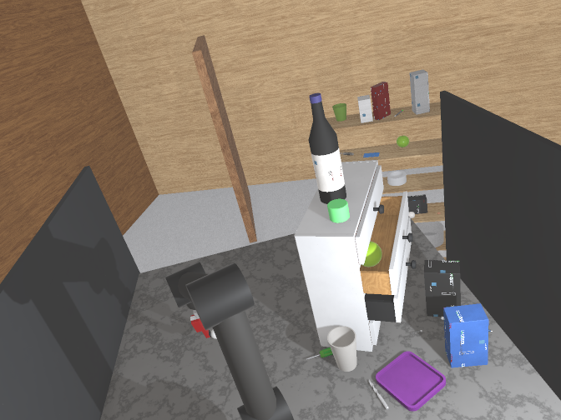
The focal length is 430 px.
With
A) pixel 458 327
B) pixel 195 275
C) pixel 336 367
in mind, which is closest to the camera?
pixel 195 275

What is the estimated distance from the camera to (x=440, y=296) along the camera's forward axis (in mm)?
1263

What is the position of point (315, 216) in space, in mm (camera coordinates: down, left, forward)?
(17, -97, 1175)

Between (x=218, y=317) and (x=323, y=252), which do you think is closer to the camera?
(x=218, y=317)

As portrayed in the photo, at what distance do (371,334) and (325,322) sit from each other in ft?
0.437

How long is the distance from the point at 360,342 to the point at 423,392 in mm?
211

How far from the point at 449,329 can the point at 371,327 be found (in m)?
0.214

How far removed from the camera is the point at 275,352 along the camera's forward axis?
1.319 meters

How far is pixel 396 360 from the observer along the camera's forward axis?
118.7cm

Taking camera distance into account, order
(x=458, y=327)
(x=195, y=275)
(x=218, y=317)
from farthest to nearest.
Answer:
(x=458, y=327), (x=195, y=275), (x=218, y=317)

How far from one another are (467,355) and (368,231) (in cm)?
40.3

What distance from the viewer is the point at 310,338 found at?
4.394ft

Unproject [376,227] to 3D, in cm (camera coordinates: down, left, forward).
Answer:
(5.6, -31.1, 141.3)

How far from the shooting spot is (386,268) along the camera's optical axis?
4.016ft

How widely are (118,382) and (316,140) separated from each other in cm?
96.9

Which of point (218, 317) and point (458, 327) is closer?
point (218, 317)

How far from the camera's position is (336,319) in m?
1.224

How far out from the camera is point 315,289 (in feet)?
3.896

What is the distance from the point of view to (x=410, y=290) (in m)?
1.428

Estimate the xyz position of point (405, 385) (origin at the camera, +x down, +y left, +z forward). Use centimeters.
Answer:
(45.6, -32.4, 112.8)

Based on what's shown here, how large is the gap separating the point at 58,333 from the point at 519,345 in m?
1.518

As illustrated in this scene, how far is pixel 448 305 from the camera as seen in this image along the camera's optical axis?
1271 millimetres

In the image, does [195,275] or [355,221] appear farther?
[355,221]
